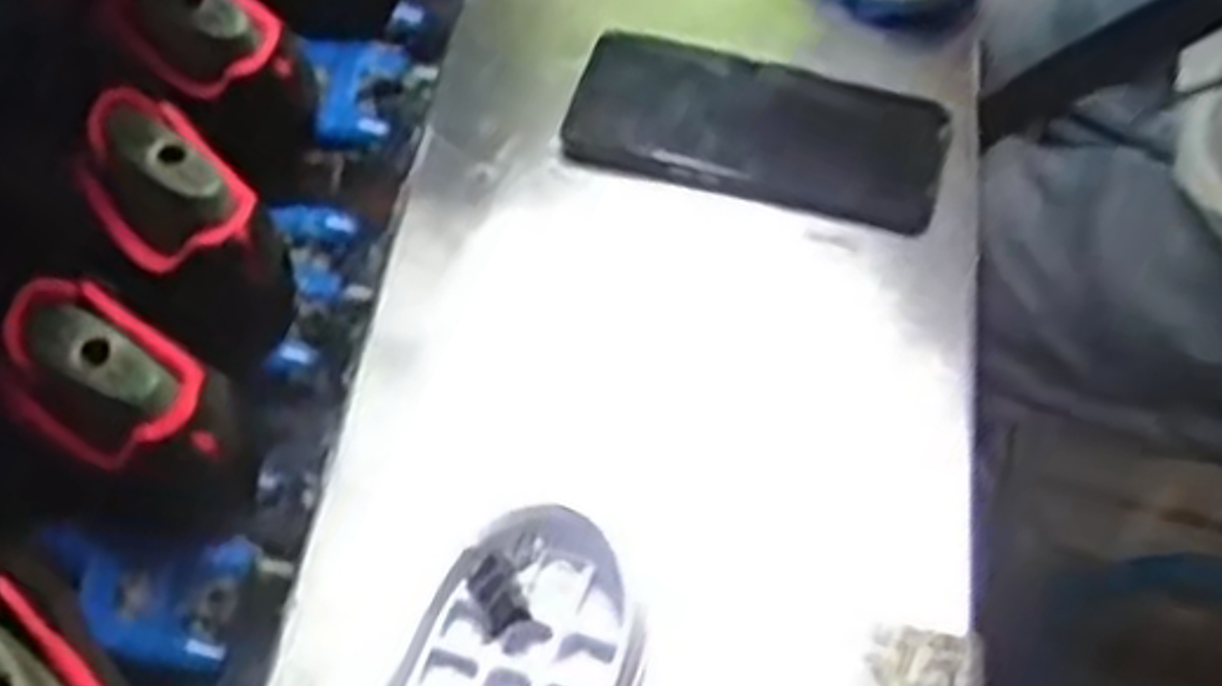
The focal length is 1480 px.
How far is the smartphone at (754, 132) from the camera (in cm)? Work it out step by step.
Opposite edges: (573, 90), (942, 172)
True size across the line of sight ≈ 16.2 cm
Size in pixels = √((942 − 573)² + (172 − 90)²) = 378 px
Depth = focal length × true size / size in pixels = 1480 × 16.2 / 378 = 63.4 cm
